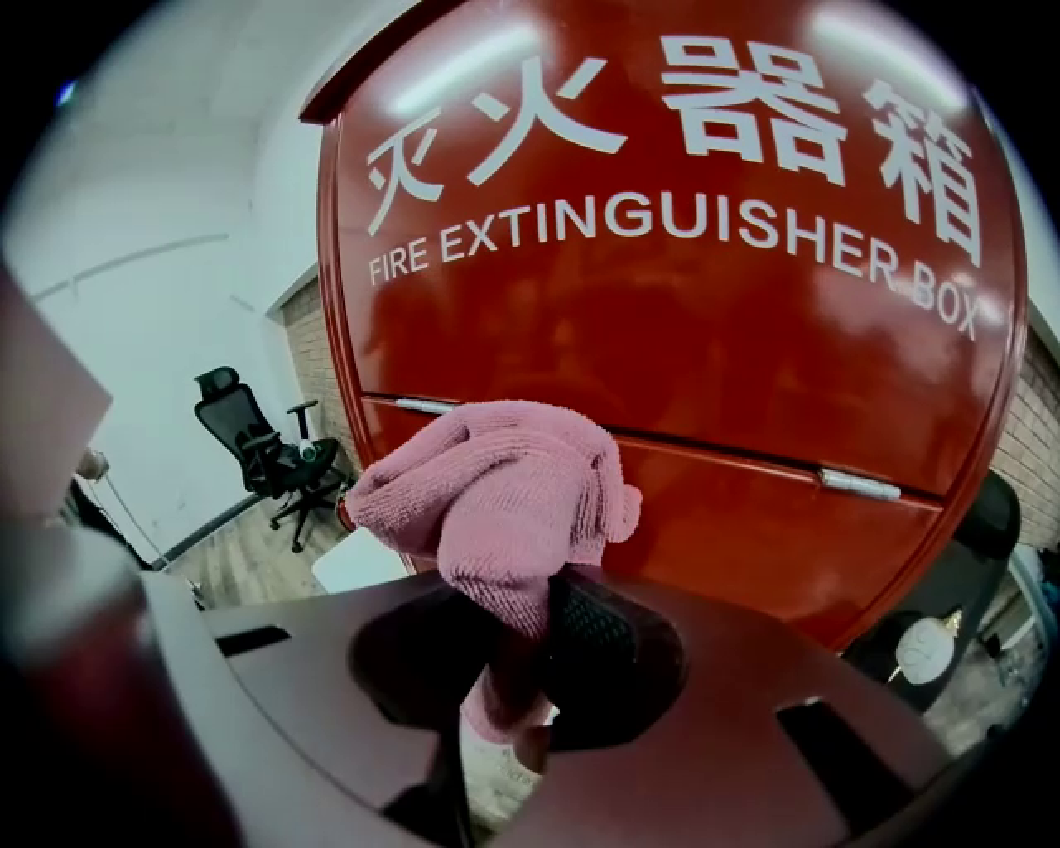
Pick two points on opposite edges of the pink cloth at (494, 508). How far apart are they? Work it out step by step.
Actual size: about 5.5 cm
Opposite edges: (440, 571), (576, 415)
Size in the image = sqrt((576 - 440)^2 + (571 - 415)^2) = 207 px
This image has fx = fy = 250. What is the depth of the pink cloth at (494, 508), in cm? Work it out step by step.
Depth = focal length * actual size / size in the image = 250 * 5.5 / 207 = 6.6 cm
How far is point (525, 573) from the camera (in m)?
0.055
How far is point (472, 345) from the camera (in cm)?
8.2
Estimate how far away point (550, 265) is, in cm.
6.0
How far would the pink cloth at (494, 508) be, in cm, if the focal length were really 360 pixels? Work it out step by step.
Depth = focal length * actual size / size in the image = 360 * 5.5 / 207 = 9.6 cm
